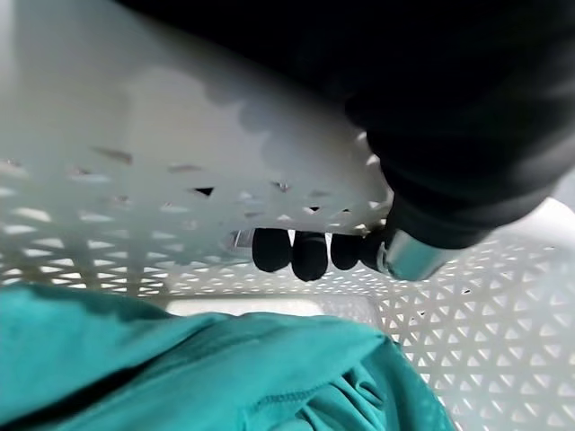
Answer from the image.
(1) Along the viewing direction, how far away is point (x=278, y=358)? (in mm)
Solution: About 105 mm.
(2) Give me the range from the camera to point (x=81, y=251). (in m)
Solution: Roughly 0.103 m from the viewpoint.
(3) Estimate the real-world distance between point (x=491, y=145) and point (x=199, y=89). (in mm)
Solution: I get 52 mm.
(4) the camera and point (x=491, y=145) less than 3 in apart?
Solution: Yes
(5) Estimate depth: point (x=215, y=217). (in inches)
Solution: Approximately 3.7 in.
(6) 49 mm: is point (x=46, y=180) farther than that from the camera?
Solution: Yes
